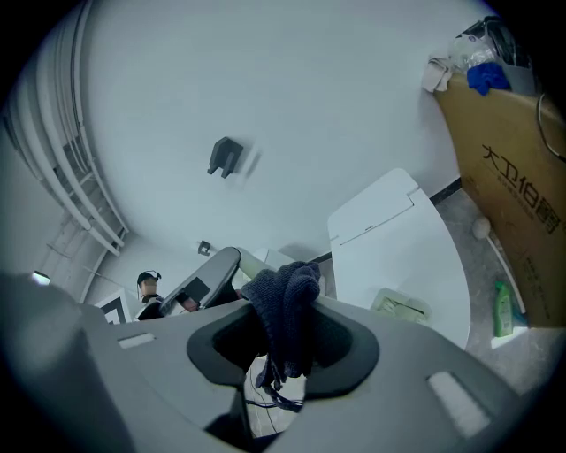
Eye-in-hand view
- point column 246, row 241 to point column 279, row 154 depth separation (inches): 25.5
- point column 392, row 212 distance from viewpoint (inches): 14.5
- point column 325, row 331 distance to camera (inches): 2.8
- point column 262, row 278/point column 338, row 277 closer to camera: point column 262, row 278
- camera range to point column 362, row 315 (inches): 2.5
- line length point column 392, row 212 to point column 338, row 277 (inches): 11.7
